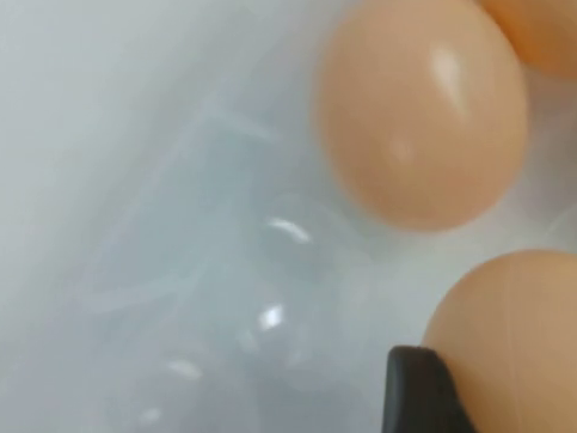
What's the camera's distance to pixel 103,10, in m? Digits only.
0.218
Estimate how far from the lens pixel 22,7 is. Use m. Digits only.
0.227
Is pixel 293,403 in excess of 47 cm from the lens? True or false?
False
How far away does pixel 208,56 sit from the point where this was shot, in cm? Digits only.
20.9
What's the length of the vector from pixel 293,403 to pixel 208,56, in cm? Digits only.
10.2
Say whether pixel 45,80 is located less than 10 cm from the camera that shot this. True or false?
False
